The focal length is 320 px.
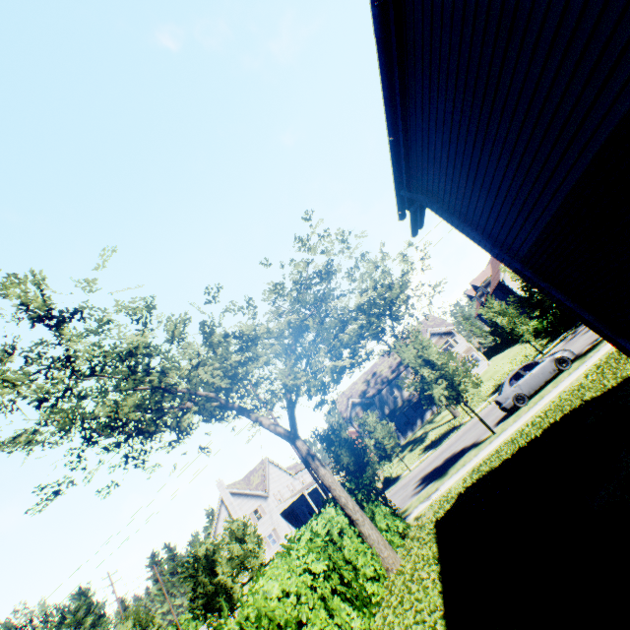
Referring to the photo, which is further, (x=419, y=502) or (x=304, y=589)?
(x=419, y=502)

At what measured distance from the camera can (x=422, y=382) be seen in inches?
714

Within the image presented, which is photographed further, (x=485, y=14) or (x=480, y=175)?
(x=480, y=175)

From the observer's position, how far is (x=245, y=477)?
50.3 metres

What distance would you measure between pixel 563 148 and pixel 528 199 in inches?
48.0

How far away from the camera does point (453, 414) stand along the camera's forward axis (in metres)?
32.6

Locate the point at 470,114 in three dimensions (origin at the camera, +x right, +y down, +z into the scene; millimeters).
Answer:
(2407, -3110, 4891)

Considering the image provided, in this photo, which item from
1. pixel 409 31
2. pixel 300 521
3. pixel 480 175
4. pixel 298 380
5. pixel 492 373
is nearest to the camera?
pixel 409 31

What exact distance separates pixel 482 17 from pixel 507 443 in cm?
1553

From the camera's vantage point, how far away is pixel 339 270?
47.7 feet

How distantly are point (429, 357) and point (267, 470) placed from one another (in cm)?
3926

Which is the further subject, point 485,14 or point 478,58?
point 478,58

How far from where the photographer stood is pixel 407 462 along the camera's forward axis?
32.3m

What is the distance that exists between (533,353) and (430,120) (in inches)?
1281

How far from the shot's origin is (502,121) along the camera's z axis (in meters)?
4.52

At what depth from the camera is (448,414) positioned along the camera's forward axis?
35500mm

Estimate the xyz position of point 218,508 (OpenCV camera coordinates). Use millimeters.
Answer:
(-13967, 27863, 45375)

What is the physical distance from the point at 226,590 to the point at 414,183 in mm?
24044

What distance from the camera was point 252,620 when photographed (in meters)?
5.68

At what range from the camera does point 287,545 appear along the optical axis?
29.1ft

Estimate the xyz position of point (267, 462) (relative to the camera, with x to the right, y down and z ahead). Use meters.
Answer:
(-7.54, 23.24, 49.75)

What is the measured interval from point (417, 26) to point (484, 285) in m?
50.1

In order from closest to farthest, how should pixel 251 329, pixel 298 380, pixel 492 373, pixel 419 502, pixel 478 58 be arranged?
1. pixel 478 58
2. pixel 298 380
3. pixel 251 329
4. pixel 419 502
5. pixel 492 373
